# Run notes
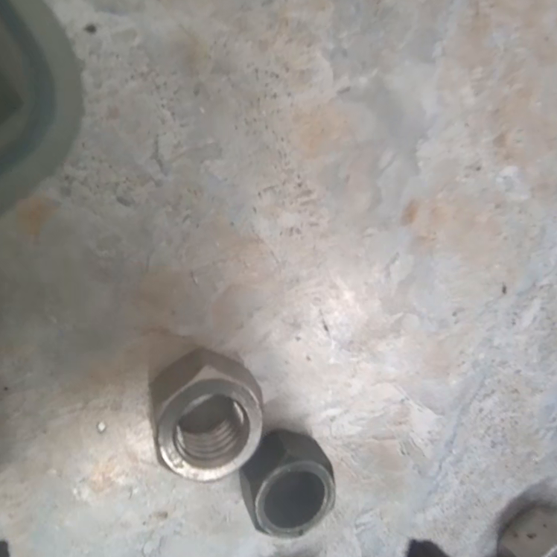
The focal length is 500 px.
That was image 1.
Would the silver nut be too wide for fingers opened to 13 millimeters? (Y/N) Y
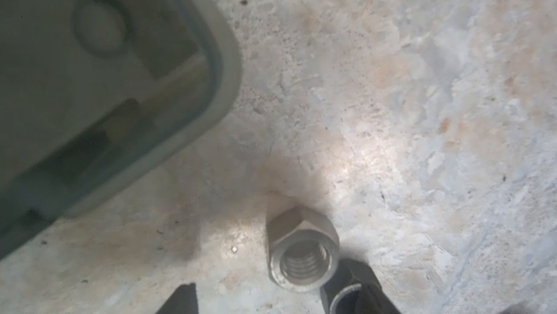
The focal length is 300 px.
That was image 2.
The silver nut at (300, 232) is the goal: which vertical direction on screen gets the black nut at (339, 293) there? up
